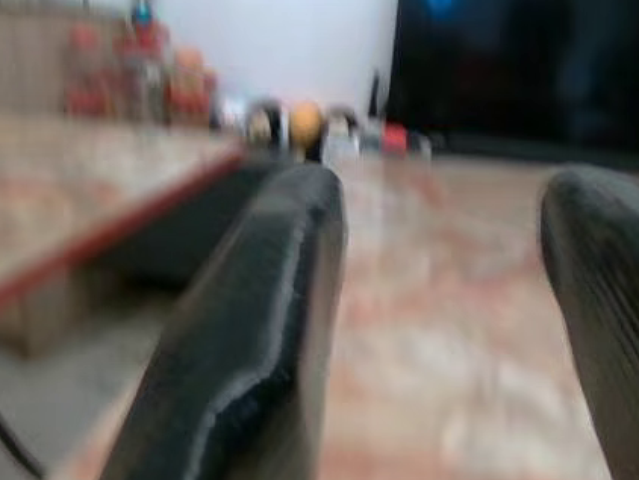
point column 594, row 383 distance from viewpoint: 8 centimeters.
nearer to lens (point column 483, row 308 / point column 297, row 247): Point column 297, row 247.
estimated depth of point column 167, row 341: 6 centimeters.
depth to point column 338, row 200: 9 centimeters.
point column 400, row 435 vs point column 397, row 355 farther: Point column 397, row 355.
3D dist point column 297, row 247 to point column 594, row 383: 4 centimeters.
